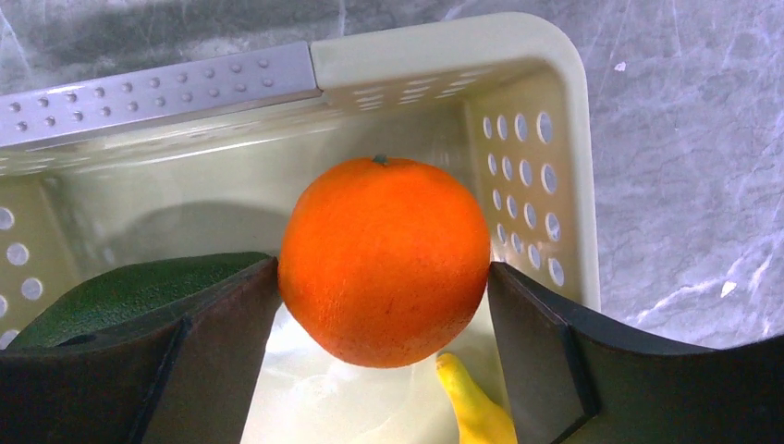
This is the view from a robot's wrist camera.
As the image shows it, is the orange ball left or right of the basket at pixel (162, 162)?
right
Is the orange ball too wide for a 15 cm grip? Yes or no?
No
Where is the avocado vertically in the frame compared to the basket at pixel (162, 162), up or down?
down
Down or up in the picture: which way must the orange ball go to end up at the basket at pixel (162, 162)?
up
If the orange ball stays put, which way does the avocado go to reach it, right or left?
right
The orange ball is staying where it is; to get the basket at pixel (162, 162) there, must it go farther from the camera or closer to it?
closer
